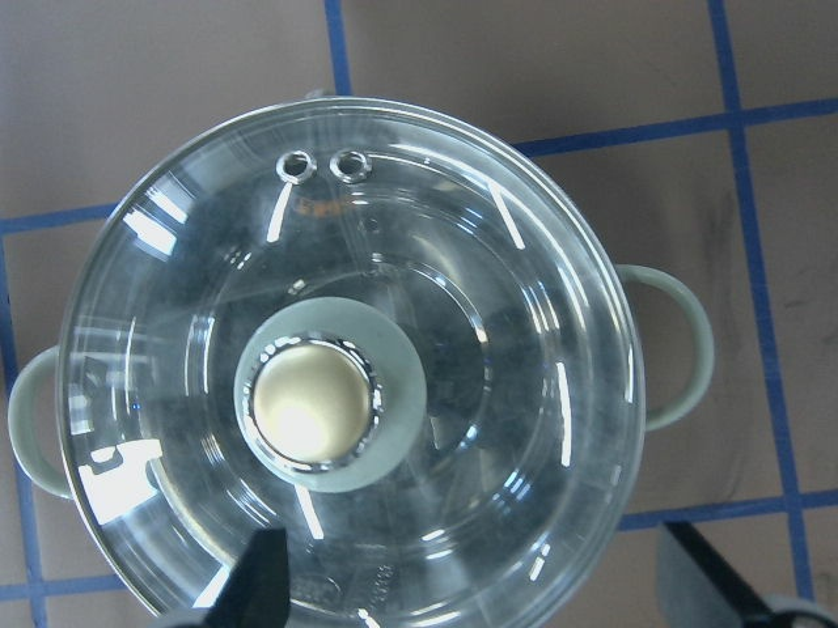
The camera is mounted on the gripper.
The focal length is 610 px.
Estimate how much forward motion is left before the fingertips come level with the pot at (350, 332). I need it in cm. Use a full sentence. The approach depth from the fingertips to the pot at (350, 332) is about 5.8 cm.
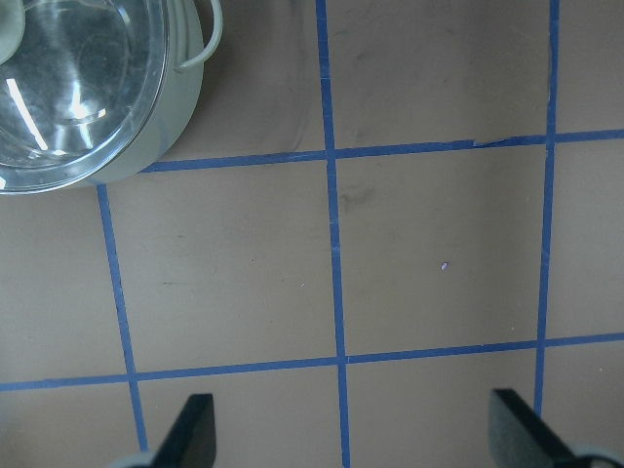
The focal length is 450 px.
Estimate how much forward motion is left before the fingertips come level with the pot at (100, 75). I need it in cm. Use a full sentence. The approach depth from the fingertips to the pot at (100, 75) is about 22.0 cm.
